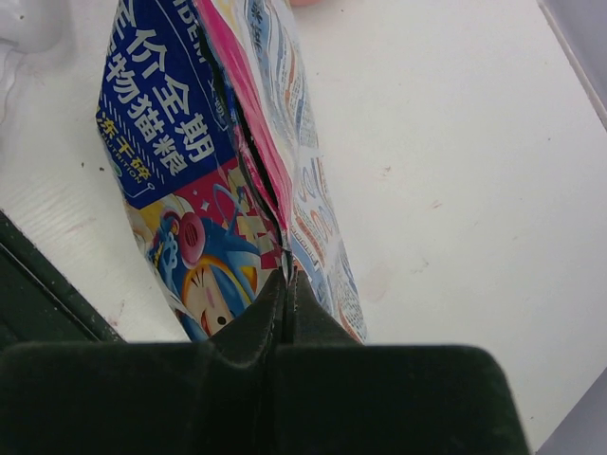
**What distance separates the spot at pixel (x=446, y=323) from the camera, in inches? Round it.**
approximately 20 in

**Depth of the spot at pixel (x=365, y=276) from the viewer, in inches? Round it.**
approximately 18 in

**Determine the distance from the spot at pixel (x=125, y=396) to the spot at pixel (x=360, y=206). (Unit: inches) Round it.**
approximately 17 in

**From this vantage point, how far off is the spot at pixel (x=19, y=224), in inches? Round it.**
approximately 14 in

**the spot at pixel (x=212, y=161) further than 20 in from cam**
no

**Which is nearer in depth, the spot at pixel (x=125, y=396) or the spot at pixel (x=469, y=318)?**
the spot at pixel (x=125, y=396)

